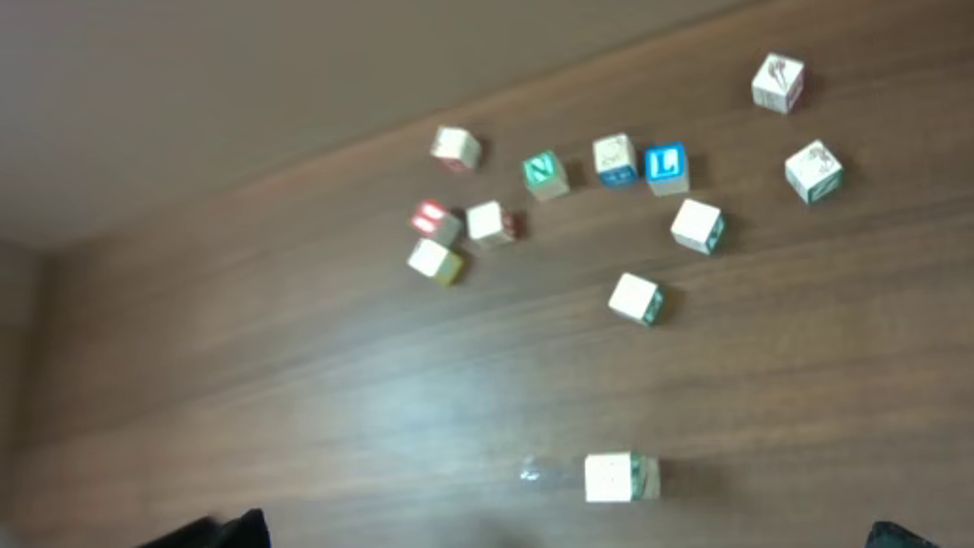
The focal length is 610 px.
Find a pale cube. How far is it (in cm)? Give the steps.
Location: (778, 84)
Endpoints: (756, 75), (801, 90)
Apparent span = √((801 - 756)² + (90 - 75)²) = 47 px
Actual span ≈ 3.8 cm
Distance = focal length · actual span / apparent span = 610 · 3.8 / 47 = 49.3 cm
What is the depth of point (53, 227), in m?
0.794
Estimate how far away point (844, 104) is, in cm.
49.8
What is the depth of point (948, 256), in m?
0.444
